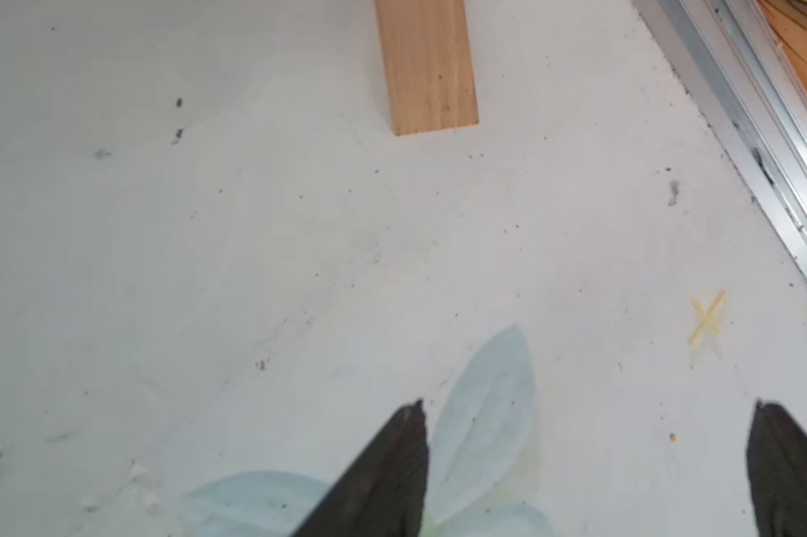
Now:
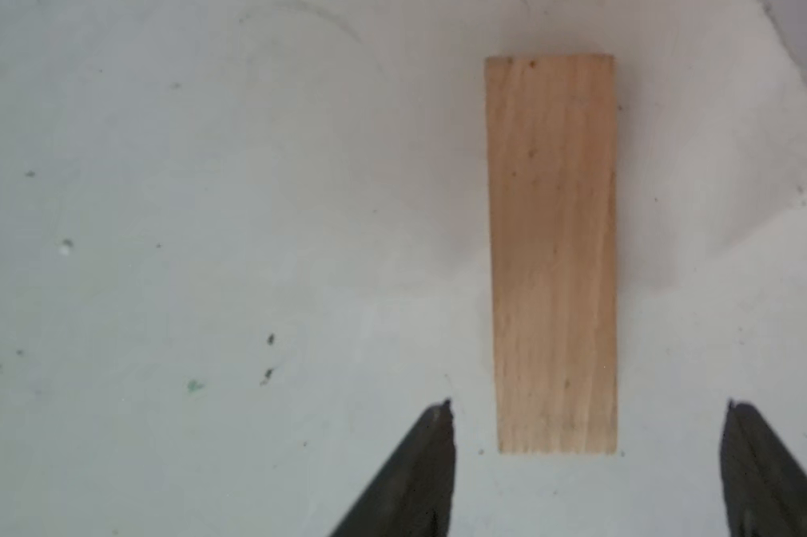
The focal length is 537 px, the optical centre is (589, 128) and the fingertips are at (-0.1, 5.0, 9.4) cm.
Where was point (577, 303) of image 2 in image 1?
[440, 20]
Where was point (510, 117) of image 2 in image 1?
out of view
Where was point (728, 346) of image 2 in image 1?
[540, 69]
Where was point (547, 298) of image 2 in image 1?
[419, 18]
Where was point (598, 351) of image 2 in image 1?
[458, 53]
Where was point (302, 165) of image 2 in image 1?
out of view
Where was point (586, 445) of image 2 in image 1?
[458, 121]
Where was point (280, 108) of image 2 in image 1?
out of view
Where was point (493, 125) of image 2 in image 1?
out of view
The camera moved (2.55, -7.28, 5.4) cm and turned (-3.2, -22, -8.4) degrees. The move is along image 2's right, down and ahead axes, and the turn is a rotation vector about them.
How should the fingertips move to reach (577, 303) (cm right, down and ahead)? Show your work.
Same point in image 1: (440, 20)
Lens distortion: small
Without the rotation = (440, 20) rotated by (3.2, 22, 8.4) degrees = (668, -14)
Parallax in y = -14 - 303 = -317 px
Pixels from centre = -14 - 128 = -142 px
Depth = (focal length * move down - pixels from centre * move ahead) / parallax = (537 * (-7.28) - (-142) * 5.4) / (-317) = (-3909.36 - (-766.8)) / (-317) = -3142.56 / (-317) = 9.9 cm
Right of the camera ~ -0.2 cm
Down from the camera ~ 3.0 cm
Offset = (right, down, depth) - fingertips = (-0.2, 3.0, 9.9) - (-0.1, 5.0, 9.4) = (-0.1, -2.0, 0.5) cm
Is that point where the fingertips would close? maybe
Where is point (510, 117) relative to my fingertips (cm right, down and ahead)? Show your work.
Same point in image 1: out of view, so can't triangulate
Depth ~ 10.2 cm
Right of the camera = (x - centre x) * depth / focal length = (510 - 589) * 10.2 / 537 = -1.5 cm
Down from the camera = (y - centre y) * depth / focal length = (117 - 128) * 10.2 / 537 = -0.2 cm
Offset = (right, down, depth) - fingertips = (-1.5, -0.2, 10.2) - (-0.1, 5.0, 9.4) = (-1.4, -5.2, 0.8) cm
Is that point where the fingertips would close? no
